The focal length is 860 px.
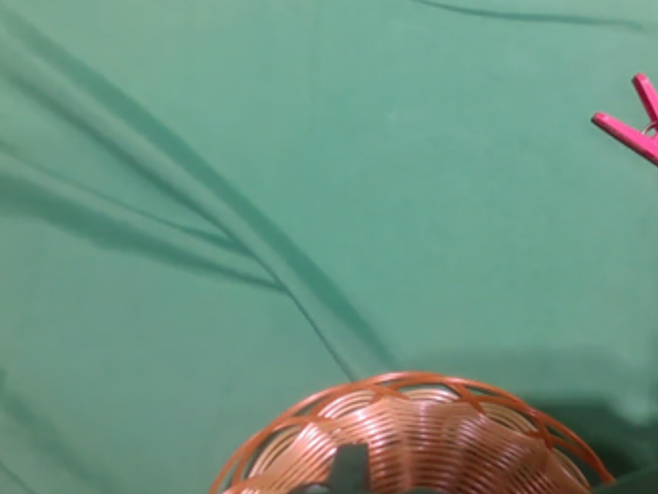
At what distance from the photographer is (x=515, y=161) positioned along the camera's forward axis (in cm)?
41.9

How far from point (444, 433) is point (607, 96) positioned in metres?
0.18

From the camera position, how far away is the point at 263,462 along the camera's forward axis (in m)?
0.40

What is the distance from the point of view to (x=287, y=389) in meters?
0.43

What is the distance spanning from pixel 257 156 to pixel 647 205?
0.635 ft

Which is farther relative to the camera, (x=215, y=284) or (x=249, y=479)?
(x=215, y=284)

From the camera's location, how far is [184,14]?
0.43 meters

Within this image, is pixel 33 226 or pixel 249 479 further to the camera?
pixel 33 226

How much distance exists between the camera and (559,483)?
40.0cm

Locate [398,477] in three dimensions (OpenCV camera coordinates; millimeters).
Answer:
(34, 112, 417)

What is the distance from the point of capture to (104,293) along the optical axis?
43.6 centimetres

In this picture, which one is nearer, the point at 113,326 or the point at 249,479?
the point at 249,479

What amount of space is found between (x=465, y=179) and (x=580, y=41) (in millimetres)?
87

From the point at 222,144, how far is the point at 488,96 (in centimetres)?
13.3

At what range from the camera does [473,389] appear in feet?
1.33

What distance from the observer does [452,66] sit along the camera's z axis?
42.2 cm

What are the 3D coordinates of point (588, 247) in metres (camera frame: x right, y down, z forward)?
(0.127, 0.000, 0.416)

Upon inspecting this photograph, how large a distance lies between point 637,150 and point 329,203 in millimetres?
153

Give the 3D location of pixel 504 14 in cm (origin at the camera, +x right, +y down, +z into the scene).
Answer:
(8.6, -11.4, 41.9)

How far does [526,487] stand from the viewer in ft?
1.34

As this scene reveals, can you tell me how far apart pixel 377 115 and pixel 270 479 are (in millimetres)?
181
